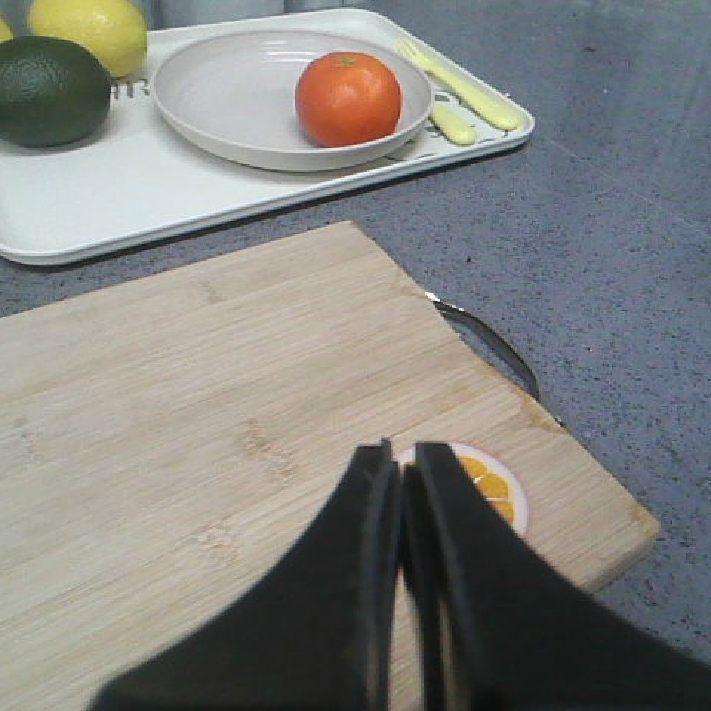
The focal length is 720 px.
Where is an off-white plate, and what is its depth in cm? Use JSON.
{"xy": [224, 89], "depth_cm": 56.4}
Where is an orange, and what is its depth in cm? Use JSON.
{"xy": [348, 97], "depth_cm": 46.1}
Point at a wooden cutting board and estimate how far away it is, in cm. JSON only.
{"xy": [141, 437], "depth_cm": 29.4}
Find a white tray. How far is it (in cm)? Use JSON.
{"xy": [131, 185], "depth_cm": 44.9}
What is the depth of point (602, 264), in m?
0.436
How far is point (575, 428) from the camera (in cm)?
33.6
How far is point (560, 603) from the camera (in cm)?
7.3
